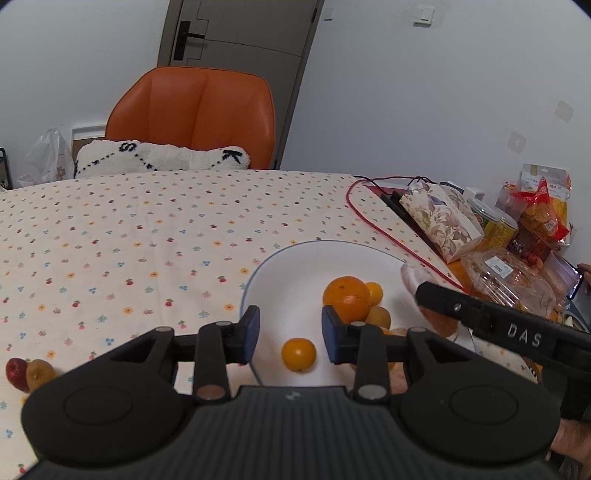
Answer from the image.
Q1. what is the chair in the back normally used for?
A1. sitting on

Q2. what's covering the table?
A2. it's covered with a light tablecloth that has a small colorful print.

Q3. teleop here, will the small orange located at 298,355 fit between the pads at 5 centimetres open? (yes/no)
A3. Yes

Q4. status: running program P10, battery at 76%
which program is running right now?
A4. the program running is P10.

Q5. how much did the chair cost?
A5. can't tell from the photo

